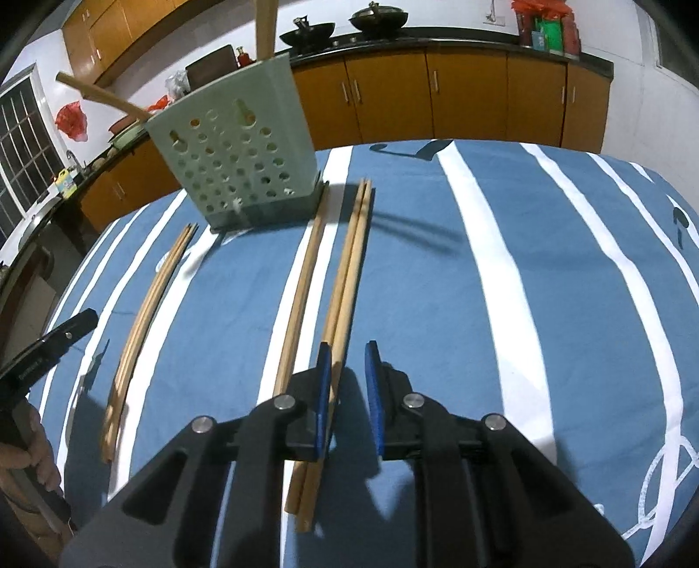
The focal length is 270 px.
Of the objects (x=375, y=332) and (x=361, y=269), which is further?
(x=361, y=269)

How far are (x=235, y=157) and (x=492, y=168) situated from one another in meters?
0.254

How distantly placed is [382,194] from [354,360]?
0.160 meters

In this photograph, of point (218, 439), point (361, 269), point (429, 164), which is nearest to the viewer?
point (218, 439)

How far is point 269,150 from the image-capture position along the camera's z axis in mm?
183

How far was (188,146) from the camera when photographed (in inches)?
6.85

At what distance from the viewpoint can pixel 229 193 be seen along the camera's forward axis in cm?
21.8

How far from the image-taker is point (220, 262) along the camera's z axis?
0.734ft

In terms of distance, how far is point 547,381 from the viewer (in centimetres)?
10.6

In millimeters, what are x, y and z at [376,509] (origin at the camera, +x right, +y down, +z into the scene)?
(13, 102, 90)

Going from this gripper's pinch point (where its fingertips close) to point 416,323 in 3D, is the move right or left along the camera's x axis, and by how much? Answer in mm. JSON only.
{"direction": "right", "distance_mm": 38}

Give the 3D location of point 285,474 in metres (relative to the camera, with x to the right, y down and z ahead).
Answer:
(-0.031, 0.094, 0.107)

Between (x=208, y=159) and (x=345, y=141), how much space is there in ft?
4.145

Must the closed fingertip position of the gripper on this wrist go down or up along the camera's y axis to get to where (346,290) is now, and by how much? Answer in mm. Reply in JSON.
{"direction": "up", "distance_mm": 33}

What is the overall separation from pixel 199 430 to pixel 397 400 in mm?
65

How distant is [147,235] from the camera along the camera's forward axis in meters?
0.310

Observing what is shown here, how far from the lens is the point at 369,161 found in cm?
28.6

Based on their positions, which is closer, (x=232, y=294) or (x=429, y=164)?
(x=232, y=294)

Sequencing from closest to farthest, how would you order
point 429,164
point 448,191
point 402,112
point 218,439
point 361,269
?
point 218,439
point 361,269
point 448,191
point 429,164
point 402,112

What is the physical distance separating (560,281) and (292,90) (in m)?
0.242

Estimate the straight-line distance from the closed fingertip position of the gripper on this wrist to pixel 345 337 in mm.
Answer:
21

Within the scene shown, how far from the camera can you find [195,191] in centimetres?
21.7

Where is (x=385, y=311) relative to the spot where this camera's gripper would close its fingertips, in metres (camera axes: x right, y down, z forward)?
(0.021, -0.021, 0.029)

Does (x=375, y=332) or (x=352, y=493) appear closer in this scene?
(x=352, y=493)

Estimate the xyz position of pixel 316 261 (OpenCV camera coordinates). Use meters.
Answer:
(-0.023, -0.017, 0.197)

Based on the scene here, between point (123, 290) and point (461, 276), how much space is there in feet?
1.161

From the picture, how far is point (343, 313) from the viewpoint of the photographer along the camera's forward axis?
15.7 centimetres
